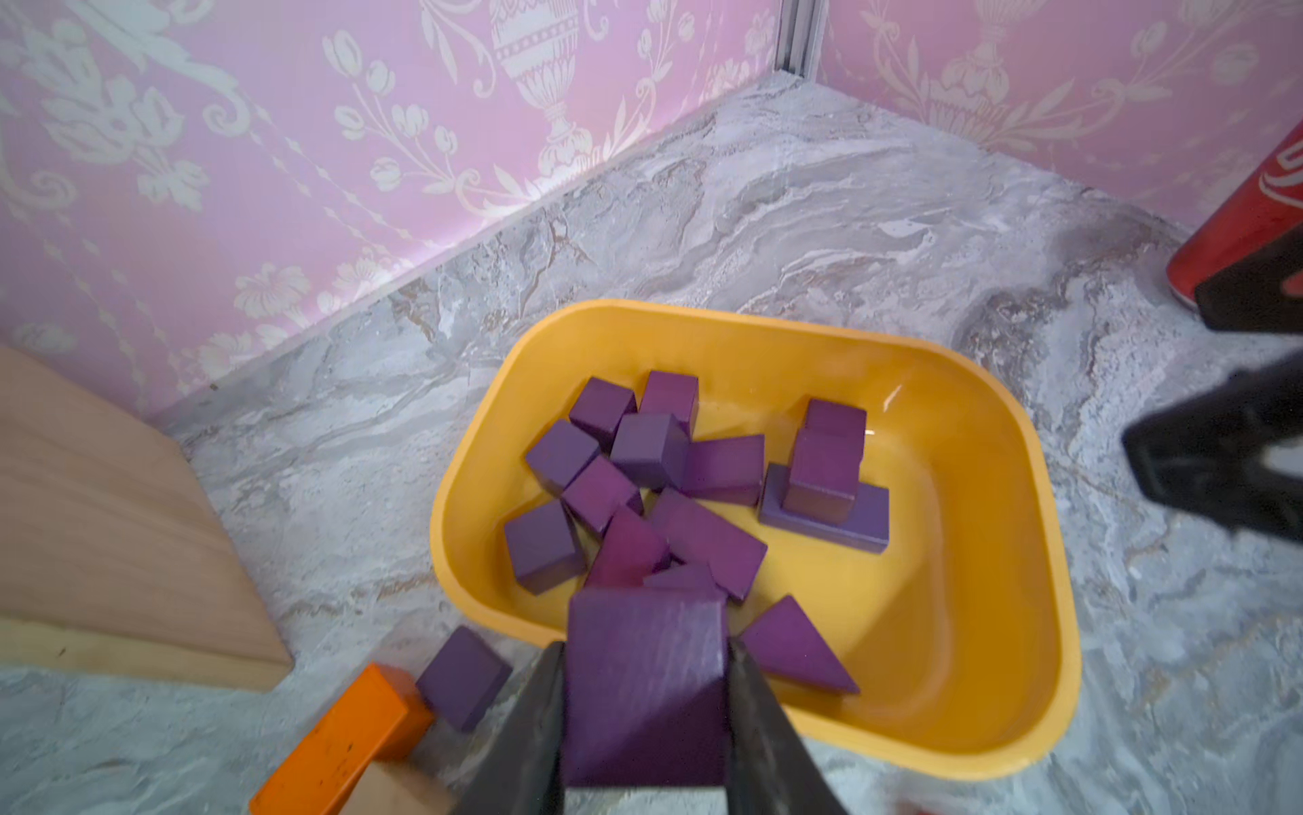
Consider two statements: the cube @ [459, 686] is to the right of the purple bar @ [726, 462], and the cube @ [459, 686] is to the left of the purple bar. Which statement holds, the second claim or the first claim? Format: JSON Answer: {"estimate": "the second claim"}
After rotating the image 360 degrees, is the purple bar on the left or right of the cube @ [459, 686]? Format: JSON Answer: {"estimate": "right"}
